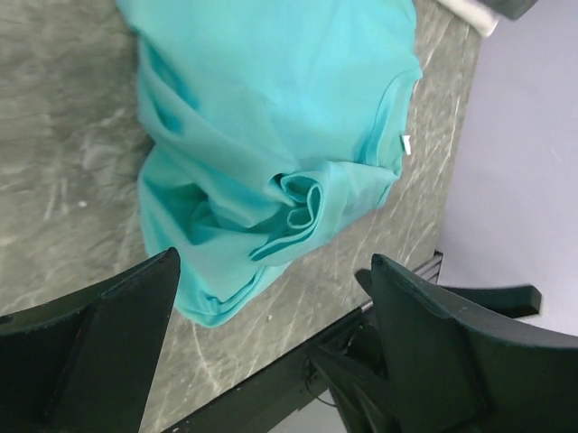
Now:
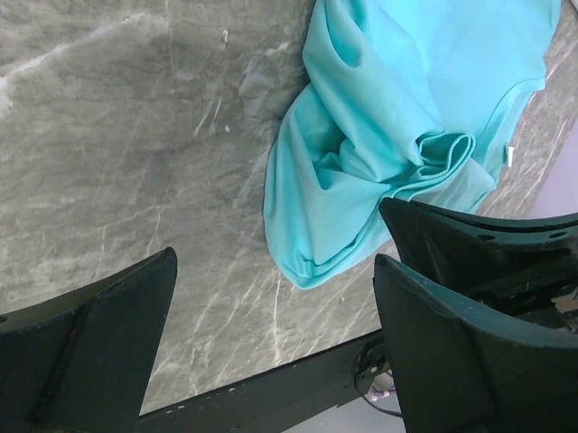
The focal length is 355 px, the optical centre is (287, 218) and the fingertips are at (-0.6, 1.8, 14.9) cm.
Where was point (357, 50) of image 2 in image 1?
[178, 120]
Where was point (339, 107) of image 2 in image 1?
[187, 166]
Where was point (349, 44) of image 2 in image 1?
[171, 115]
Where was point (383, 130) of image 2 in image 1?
[236, 179]
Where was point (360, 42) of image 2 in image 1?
[180, 112]
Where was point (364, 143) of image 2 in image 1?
[224, 194]
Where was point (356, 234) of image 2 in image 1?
[252, 275]
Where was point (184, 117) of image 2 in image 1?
[28, 207]
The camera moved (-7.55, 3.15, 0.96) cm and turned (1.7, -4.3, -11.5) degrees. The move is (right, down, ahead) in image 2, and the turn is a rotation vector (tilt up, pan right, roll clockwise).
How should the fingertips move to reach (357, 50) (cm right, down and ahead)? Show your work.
Same point in image 1: (178, 120)
Lens distortion: small
With the camera's turn undone = (178, 120) rotated by (-1.7, 4.3, 11.5) degrees = (227, 116)
Disparity in x = 227 − 357 = -130 px
Pixels from centre = 227 − 287 = -60 px
Depth = (focal length × move right − pixels from centre × move ahead) ÷ disparity = (355 × (-7.55) − (-60) × 0.96) ÷ (-130) = (-2680.25 − (-57.6)) ÷ (-130) = -2622.65 ÷ (-130) = 20.2 cm
Right of the camera = (x − centre x) × depth ÷ focal length = (357 − 287) × 20.2 ÷ 355 = 4.0 cm
Down from the camera = (y − centre y) × depth ÷ focal length = (50 − 218) × 20.2 ÷ 355 = -9.6 cm
From the fingertips = (right, down, depth) − fingertips = (4.0, -9.6, 20.2) − (-0.6, 1.8, 14.9) = (4.6, -11.4, 5.3) cm
Would the fingertips close on that exact spot? no
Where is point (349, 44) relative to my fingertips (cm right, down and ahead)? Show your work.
Same point in image 1: (171, 115)
Lens distortion: small
With the camera's turn undone = (171, 115) rotated by (-1.7, 4.3, 11.5) degrees = (222, 110)
Disparity in x = 222 − 349 = -127 px
Pixels from centre = 222 − 287 = -65 px
Depth = (focal length × move right − pixels from centre × move ahead) ÷ disparity = (355 × (-7.55) − (-65) × 0.96) ÷ (-127) = (-2680.25 − (-62.4)) ÷ (-127) = -2617.85 ÷ (-127) = 20.6 cm
Right of the camera = (x − centre x) × depth ÷ focal length = (349 − 287) × 20.6 ÷ 355 = 3.6 cm
Down from the camera = (y − centre y) × depth ÷ focal length = (44 − 218) × 20.6 ÷ 355 = -10.1 cm
From the fingertips = (right, down, depth) − fingertips = (3.6, -10.1, 20.6) − (-0.6, 1.8, 14.9) = (4.2, -11.9, 5.7) cm
Would the fingertips close on that exact spot? no
